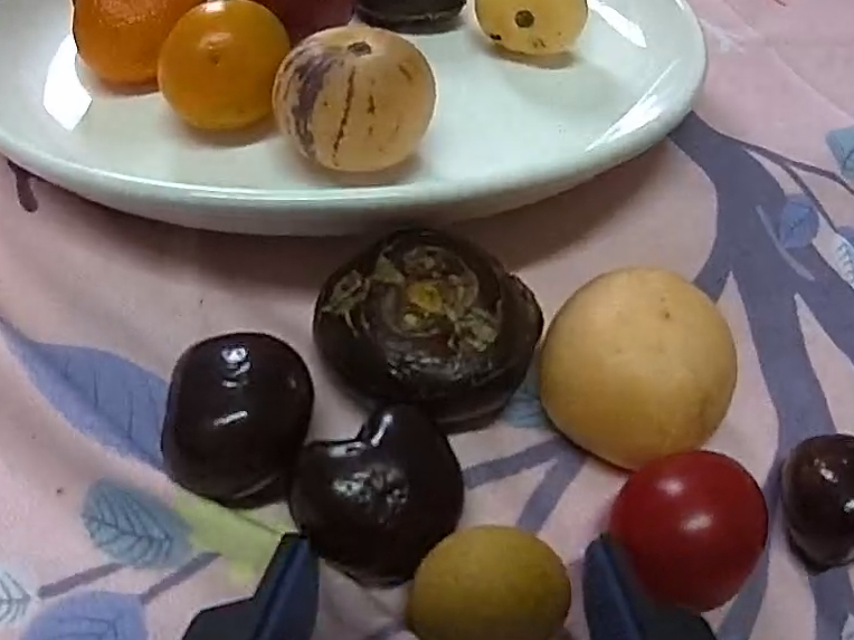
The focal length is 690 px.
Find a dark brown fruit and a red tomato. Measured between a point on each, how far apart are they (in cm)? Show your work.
Dark brown fruit: at (426, 325), depth ≈ 13.5 cm
Red tomato: at (686, 528), depth ≈ 11.7 cm
Offset across the image ≈ 6.0 cm
Depth offset = 13.5 - 11.7 = 1.8 cm
Total distance = sqrt(offset across the image^2 + depth offset^2) = sqrt(6.0^2 + 1.8^2) = 6.3 cm
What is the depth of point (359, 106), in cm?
15.3
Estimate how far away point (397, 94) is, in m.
0.157
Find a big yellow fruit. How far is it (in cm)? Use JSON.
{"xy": [637, 368], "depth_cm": 12.9}
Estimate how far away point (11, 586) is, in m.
0.113
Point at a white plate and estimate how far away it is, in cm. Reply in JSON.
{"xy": [562, 156], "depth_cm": 15.0}
